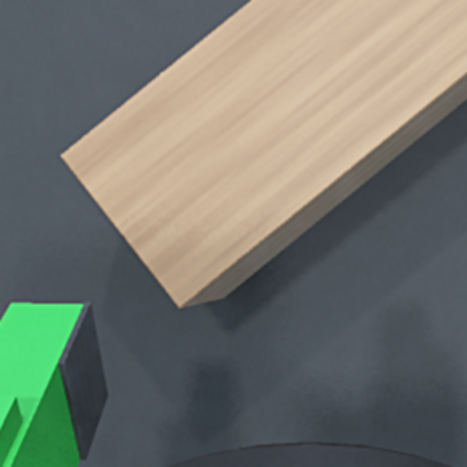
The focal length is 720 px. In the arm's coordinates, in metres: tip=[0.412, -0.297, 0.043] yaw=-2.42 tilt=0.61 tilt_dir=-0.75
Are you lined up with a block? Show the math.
Block: pixel (322, 82)
Going straight down, the gripper lands at: (333, 312)
Error right in the image ≈ -0.001 m
Error up in the image ≈ 0.067 m
Image right, in the arm's axes = (cos(yaw), sin(yaw)) = (cos(-2.42), sin(-2.42)) = (-0.751, -0.661)
Image up, in the arm's axes = (-sin(yaw), cos(yaw)) = (0.661, -0.751)
Move = error right · image right + error up · image up = -0.001 · (-0.751, -0.661) + 0.067 · (0.661, -0.751) = (0.045, -0.050) m
Target = tip + move = (0.412, -0.297) + (0.045, -0.050) = (0.457, -0.347) m
Length of the move = √(0.045² + (-0.050)²) = 0.067 m
Lined up (within 0.02 m)? 0.067 ≥ 0.02, so no
